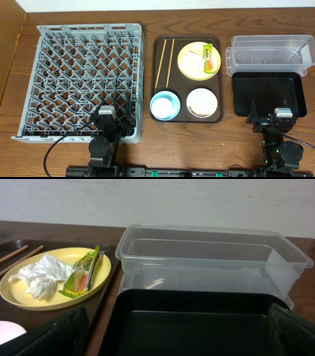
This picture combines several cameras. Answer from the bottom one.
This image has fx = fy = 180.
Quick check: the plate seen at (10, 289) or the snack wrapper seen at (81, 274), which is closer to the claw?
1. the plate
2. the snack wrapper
2.
